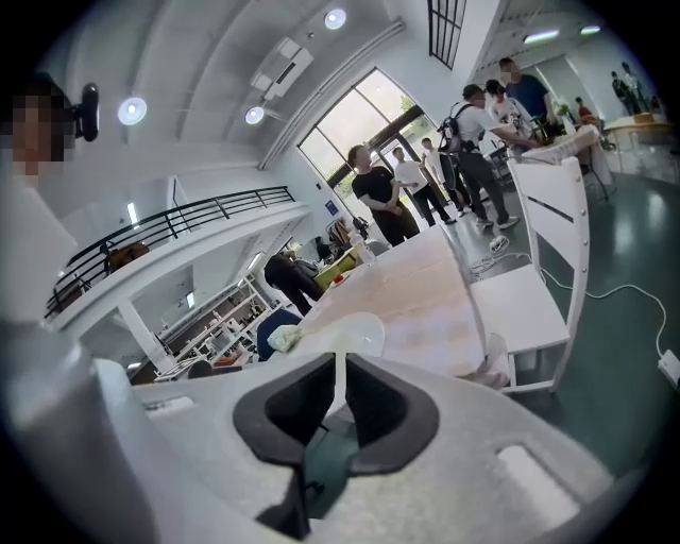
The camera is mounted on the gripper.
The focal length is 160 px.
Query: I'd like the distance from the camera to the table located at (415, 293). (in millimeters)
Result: 352 millimeters
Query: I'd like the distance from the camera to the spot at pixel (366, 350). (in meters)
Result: 0.298 meters
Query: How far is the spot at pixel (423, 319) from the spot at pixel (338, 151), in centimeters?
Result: 525.9 centimeters
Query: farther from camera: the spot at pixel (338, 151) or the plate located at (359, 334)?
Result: the spot at pixel (338, 151)
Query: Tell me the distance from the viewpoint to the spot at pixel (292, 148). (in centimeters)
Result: 429.9 centimeters
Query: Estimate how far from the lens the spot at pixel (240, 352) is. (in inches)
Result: 97.2 inches
